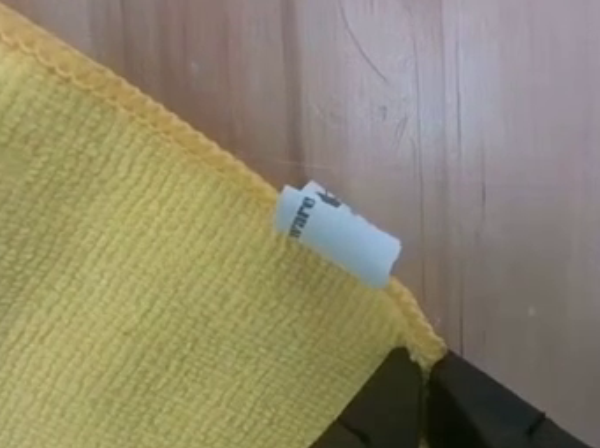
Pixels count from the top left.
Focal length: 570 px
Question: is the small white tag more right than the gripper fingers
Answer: No

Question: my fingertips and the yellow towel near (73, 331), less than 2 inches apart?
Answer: No

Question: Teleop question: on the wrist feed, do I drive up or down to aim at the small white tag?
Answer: Up

